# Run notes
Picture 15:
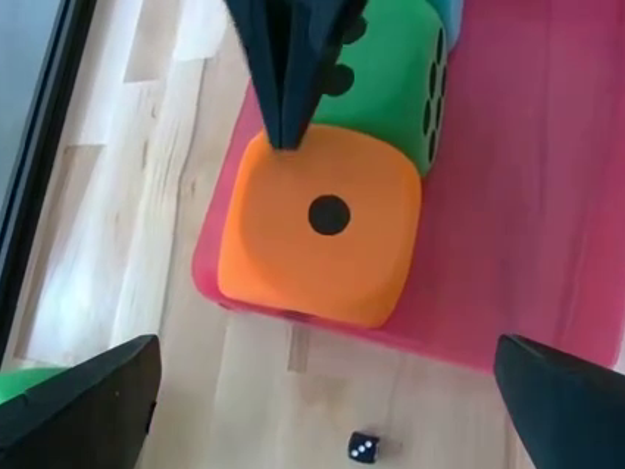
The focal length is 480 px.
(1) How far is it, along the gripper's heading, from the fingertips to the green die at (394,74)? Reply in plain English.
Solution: The approach-axis offset between the TCP and the green die at (394,74) is 5.1 in.
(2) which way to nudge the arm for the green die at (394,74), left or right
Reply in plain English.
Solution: Aligning the TCP with the green die at (394,74) requires a shift to the right.
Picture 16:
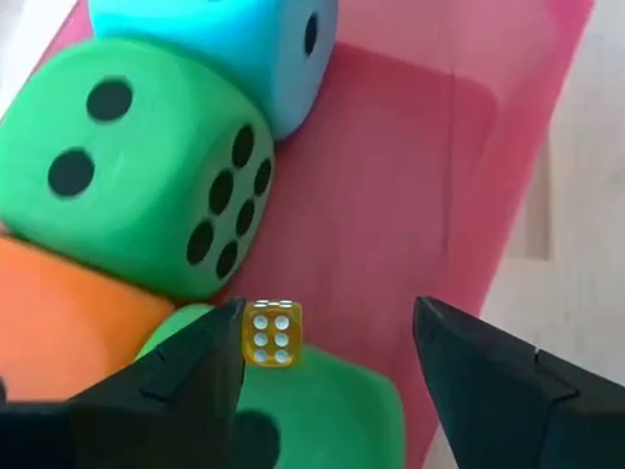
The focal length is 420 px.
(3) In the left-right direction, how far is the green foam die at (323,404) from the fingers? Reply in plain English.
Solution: Seen from the wrist camera, the green foam die at (323,404) is offset from the fingertips by 0.1 in left.
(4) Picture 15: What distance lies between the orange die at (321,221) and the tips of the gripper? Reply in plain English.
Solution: The straight-line distance between the gripper tips and the orange die at (321,221) is 3.8 in.
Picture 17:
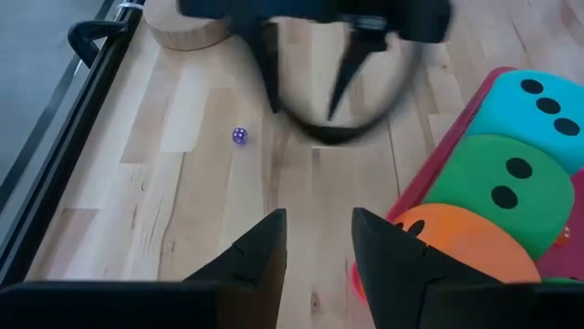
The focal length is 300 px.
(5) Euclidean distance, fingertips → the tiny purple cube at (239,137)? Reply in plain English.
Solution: The gap between the jaw tips and the tiny purple cube at (239,137) is about 9.2 in.
